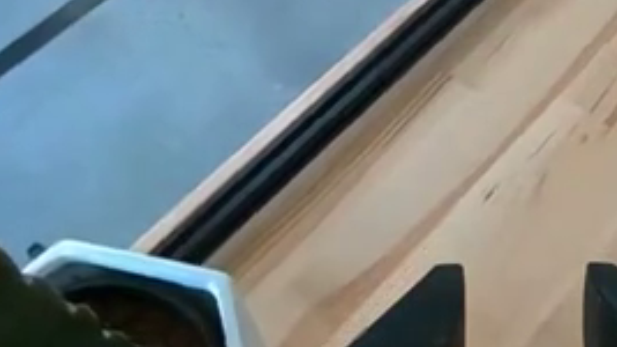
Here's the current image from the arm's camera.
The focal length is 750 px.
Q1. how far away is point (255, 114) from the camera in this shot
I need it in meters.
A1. 1.661 meters.

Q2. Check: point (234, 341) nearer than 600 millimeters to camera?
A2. Yes.

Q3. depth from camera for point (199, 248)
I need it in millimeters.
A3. 483 millimeters.

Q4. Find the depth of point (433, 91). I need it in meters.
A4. 0.515 meters.

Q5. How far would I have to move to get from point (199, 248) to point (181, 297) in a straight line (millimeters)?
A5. 165 millimeters.

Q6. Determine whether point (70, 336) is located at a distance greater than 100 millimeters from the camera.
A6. Yes.

